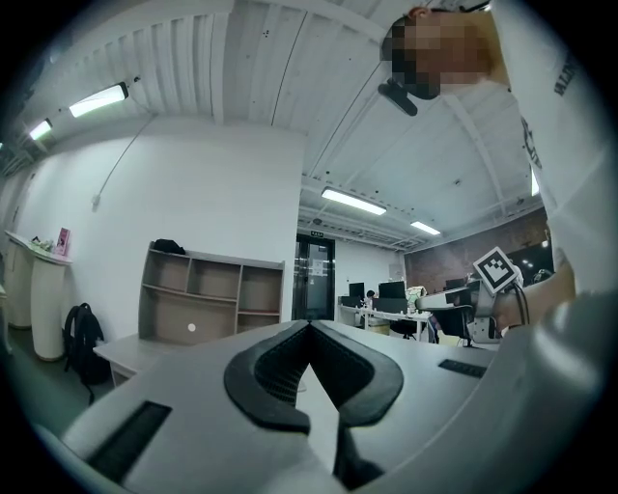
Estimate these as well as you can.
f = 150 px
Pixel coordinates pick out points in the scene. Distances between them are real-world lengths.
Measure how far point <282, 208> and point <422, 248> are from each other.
17.5 ft.
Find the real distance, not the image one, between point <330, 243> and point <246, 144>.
11.6 ft.
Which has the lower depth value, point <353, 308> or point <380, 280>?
Point <353, 308>.
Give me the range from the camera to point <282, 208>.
3.8 ft.
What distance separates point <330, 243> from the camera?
14.2 ft.
